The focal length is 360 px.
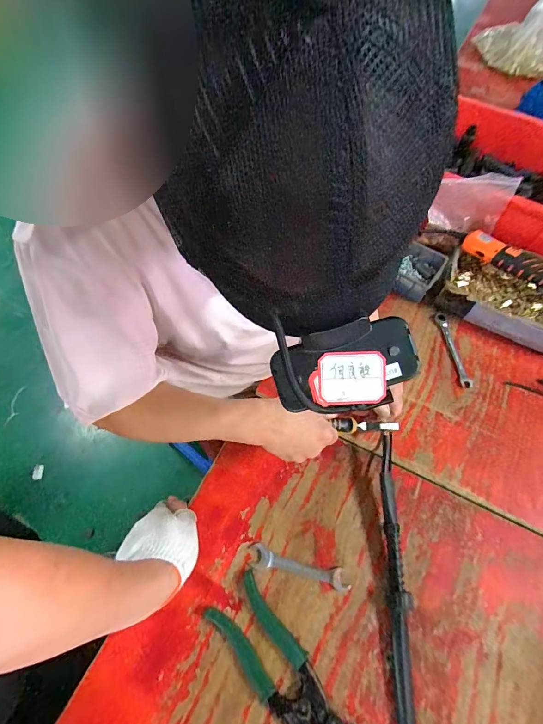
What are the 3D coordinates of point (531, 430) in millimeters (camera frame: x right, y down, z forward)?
(427, 112, 594)

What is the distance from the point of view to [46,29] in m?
1.373

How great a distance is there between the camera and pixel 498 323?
0.646m

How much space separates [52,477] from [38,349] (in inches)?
22.90

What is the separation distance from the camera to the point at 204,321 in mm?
457

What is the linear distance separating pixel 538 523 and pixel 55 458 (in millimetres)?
1444

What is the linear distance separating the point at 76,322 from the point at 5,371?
147.6 centimetres

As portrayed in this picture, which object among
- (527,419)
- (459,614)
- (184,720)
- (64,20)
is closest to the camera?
(184,720)

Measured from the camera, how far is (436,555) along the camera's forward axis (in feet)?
1.633

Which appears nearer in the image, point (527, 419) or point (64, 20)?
point (527, 419)

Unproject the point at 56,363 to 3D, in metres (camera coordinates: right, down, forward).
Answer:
(-0.243, 0.002, 0.409)

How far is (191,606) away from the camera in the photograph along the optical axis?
0.471 m

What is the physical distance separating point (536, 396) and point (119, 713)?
74.6 cm

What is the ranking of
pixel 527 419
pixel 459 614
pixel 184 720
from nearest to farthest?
pixel 184 720 → pixel 459 614 → pixel 527 419

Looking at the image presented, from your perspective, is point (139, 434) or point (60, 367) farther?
point (139, 434)

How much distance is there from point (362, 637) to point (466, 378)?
0.431m

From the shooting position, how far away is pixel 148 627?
0.461 metres

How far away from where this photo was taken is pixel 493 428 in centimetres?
59.5

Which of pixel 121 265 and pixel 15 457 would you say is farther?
pixel 15 457

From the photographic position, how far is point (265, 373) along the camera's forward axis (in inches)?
24.37

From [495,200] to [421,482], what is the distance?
20.58 inches

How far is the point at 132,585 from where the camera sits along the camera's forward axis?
37.0 centimetres

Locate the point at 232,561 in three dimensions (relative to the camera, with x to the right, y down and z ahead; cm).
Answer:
(-5.4, 27.3, 49.6)
